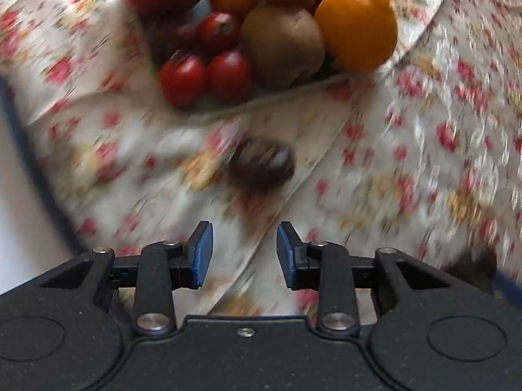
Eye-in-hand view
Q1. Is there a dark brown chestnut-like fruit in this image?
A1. Yes

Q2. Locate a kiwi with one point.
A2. x=281, y=46

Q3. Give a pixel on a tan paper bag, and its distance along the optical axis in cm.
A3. No tan paper bag in view, so I can't say.

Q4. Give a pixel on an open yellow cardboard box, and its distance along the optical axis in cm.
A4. I can't find the open yellow cardboard box in this picture.

